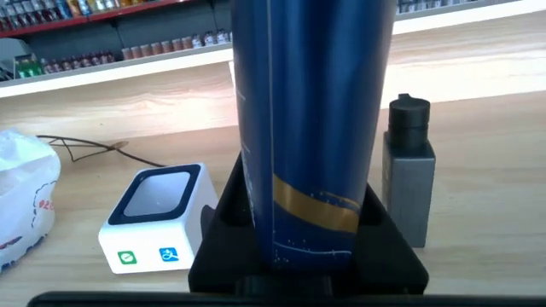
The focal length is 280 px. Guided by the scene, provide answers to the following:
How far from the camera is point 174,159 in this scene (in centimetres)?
49.2

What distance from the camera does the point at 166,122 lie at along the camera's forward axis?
0.600 metres

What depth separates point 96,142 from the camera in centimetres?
64.7

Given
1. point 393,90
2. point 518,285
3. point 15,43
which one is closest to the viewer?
point 518,285

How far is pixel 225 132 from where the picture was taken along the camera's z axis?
1.783ft

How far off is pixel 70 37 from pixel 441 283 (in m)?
2.528

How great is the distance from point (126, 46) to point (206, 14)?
655 mm

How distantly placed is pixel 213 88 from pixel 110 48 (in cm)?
195.5

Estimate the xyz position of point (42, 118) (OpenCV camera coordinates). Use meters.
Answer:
(-0.530, -0.080, 0.633)

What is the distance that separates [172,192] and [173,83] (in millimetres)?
379

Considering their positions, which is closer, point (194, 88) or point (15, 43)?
point (194, 88)

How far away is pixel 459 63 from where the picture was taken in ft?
1.479

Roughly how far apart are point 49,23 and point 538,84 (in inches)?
94.31

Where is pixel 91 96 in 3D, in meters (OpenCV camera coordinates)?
(-0.385, -0.120, 0.588)

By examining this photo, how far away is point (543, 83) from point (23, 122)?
1049mm

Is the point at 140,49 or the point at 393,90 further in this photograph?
the point at 140,49

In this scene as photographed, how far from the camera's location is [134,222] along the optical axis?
20.2 centimetres

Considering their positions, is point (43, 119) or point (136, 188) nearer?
point (136, 188)

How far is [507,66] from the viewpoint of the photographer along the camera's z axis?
1.463 feet

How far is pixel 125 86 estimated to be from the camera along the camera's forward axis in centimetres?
56.3

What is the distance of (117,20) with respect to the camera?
1.957 metres

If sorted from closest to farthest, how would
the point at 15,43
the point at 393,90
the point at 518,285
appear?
the point at 518,285, the point at 393,90, the point at 15,43

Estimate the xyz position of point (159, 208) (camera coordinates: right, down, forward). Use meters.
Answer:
(-0.086, 0.043, 0.213)
